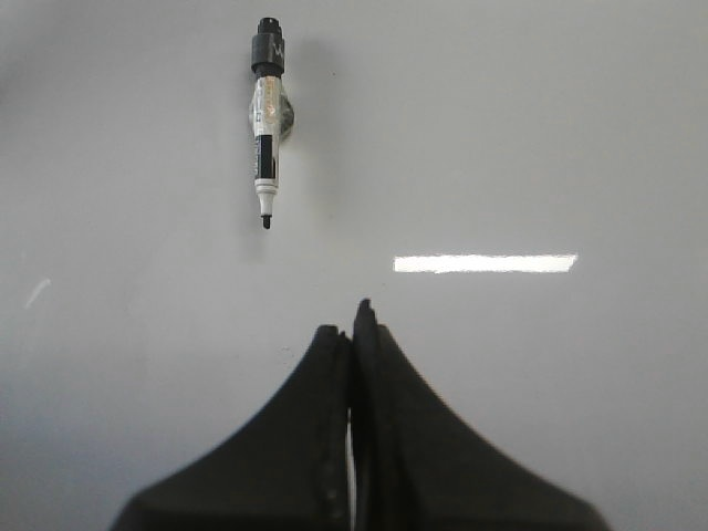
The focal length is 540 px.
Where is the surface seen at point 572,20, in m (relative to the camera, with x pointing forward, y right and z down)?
(0.373, 0.148, -0.150)

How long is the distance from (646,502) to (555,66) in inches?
11.12

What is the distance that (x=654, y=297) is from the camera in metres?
0.347

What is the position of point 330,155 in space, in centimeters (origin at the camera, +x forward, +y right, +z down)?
(36.5, -1.7, -5.8)

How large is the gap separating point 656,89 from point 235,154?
285mm

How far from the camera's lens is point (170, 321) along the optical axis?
1.154ft

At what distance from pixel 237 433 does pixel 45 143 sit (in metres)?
0.360

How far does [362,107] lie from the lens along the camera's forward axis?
369mm

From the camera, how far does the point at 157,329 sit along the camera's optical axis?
0.351m

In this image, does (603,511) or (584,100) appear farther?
(584,100)

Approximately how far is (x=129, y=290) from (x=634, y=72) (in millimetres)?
364

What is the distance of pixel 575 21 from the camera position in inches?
14.69

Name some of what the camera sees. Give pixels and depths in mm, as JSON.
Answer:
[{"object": "marker", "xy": [267, 111], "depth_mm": 342}]

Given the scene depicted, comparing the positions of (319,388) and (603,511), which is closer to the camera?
(319,388)

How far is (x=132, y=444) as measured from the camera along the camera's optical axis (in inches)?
13.48

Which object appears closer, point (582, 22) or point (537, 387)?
point (537, 387)

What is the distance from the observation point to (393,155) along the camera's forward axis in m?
0.364

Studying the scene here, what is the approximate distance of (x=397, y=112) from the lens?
367 mm
